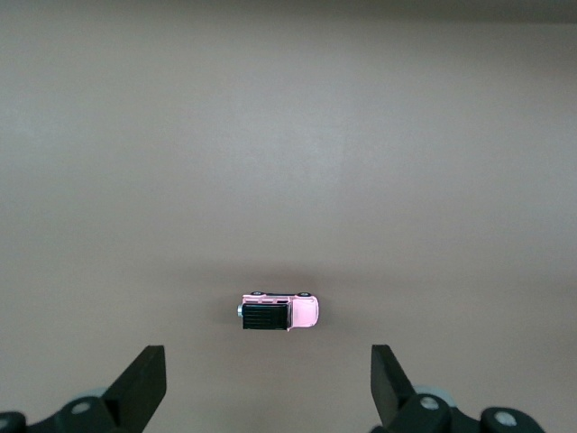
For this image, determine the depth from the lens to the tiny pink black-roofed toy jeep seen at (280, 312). I'd estimate 21.6 inches.
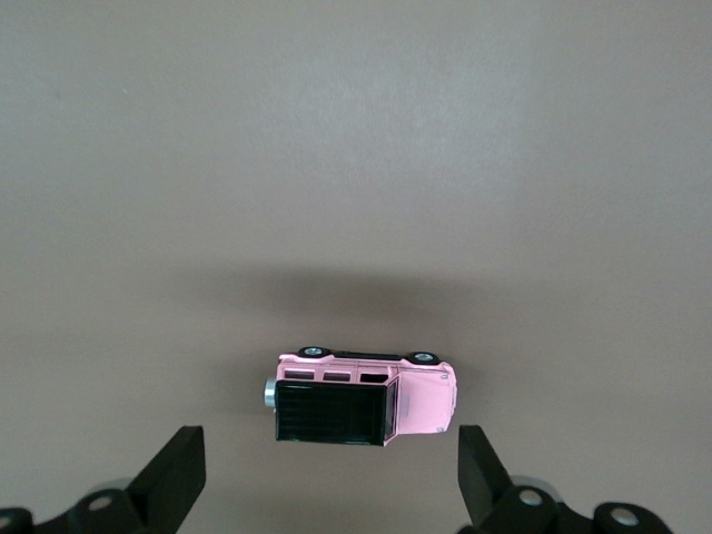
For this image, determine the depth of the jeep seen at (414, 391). I'd estimate 11.4 inches.
